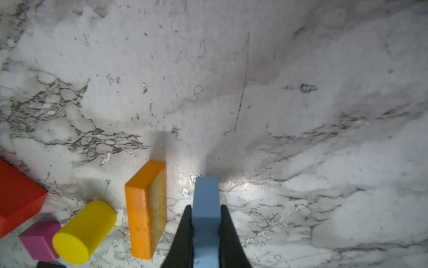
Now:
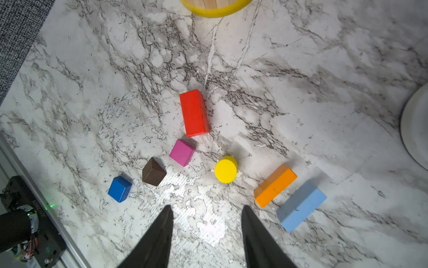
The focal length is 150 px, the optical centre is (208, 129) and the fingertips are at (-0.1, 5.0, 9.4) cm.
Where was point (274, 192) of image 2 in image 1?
[142, 233]
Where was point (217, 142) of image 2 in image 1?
[66, 196]
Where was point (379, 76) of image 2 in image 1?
out of view
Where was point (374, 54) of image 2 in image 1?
out of view
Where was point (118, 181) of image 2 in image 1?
out of view
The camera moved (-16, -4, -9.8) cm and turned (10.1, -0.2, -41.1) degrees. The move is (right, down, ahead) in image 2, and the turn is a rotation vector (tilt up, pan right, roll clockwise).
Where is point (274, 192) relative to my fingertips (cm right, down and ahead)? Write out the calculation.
Same point in image 1: (142, 233)
Lens distortion: small
Without the rotation = (142, 233) rotated by (-10.1, 0.2, 41.1) degrees = (68, 193)
Disparity in x = 68 - 274 = -206 px
Pixels from centre = 68 - 208 = -140 px
Depth = (focal length * move right - pixels from centre * move ahead) / disparity = (150 * (-16) - (-140) * (-9.8)) / (-206) = (-2400 - 1372) / (-206) = -3772 / (-206) = 18.3 cm
Right of the camera ~ 8.1 cm
Down from the camera ~ 7.3 cm
Offset = (right, down, depth) - fingertips = (8.1, 7.3, 18.3) - (-0.1, 5.0, 9.4) = (8.2, 2.3, 8.9) cm
Between the fingers? no
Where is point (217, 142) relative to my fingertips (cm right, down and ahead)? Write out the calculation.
Same point in image 1: (66, 196)
Lens distortion: small
Without the rotation = (66, 196) rotated by (-10.1, 0.2, 41.1) degrees = (44, 110)
Disparity in x = 44 - 217 = -173 px
Pixels from centre = 44 - 208 = -164 px
Depth = (focal length * move right - pixels from centre * move ahead) / disparity = (150 * (-16) - (-164) * (-9.8)) / (-173) = (-2400 - 1607.2) / (-173) = -4007.2 / (-173) = 23.2 cm
Right of the camera = (x - centre x) * depth / focal length = (217 - 208) * 23.2 / 150 = 1.4 cm
Down from the camera = (y - centre y) * depth / focal length = (142 - 129) * 23.2 / 150 = 2.0 cm
Offset = (right, down, depth) - fingertips = (1.4, 2.0, 23.2) - (-0.1, 5.0, 9.4) = (1.5, -3.0, 13.8) cm
Between the fingers? no
